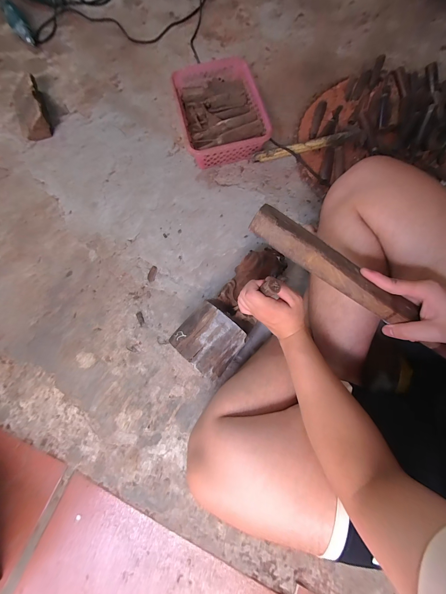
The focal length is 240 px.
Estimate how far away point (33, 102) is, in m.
0.681
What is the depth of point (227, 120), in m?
0.653
